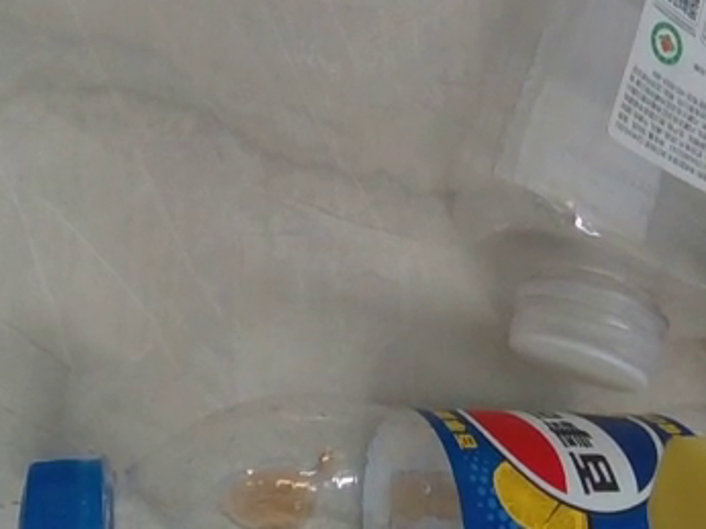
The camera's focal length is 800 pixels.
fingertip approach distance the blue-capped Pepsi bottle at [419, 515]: 58 millimetres
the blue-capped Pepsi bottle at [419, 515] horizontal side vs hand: Right
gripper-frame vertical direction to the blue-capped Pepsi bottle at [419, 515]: Down
